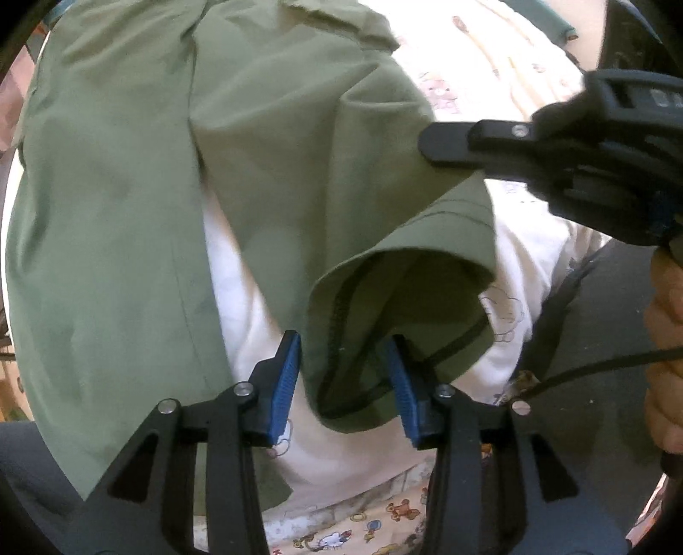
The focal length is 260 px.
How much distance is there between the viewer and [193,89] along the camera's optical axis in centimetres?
15.6

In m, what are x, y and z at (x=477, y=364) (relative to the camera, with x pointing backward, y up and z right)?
(-0.171, -0.066, 0.101)

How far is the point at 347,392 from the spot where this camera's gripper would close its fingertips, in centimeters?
2.6

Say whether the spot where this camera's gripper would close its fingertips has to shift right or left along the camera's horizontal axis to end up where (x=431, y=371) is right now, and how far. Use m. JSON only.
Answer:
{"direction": "right", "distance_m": 0.032}

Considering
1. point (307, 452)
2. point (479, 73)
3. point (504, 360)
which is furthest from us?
point (479, 73)

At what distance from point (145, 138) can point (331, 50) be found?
0.543ft

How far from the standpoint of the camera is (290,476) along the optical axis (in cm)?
12.8

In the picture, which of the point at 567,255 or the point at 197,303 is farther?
the point at 567,255

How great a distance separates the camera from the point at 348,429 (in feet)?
0.397

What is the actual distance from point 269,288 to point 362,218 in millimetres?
68

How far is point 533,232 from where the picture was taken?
7.48 inches

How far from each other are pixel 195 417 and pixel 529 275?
9.31 inches

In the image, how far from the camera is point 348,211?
0.130 metres

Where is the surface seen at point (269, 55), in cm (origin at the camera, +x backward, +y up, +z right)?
(-15.8, 18.7, -6.2)

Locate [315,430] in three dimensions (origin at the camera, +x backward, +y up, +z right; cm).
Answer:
(-13.9, -9.4, -1.7)

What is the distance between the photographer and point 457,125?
0.286ft

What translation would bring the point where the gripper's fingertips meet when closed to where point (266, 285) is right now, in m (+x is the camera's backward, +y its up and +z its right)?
(-0.022, 0.029, -0.046)

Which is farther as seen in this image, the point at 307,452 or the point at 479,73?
the point at 479,73

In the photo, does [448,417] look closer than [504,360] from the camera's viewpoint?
Yes

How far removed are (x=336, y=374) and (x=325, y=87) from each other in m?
0.173

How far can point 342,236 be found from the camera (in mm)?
134

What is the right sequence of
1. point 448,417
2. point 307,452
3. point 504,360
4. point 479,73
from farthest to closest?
point 479,73
point 504,360
point 307,452
point 448,417

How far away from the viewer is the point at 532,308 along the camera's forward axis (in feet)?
0.615

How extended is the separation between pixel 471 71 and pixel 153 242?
43.2 centimetres

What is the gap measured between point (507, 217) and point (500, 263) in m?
0.048

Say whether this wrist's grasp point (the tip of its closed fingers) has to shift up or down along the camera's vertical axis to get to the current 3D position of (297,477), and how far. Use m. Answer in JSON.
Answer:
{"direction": "down", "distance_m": 0.094}

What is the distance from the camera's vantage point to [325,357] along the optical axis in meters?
0.119
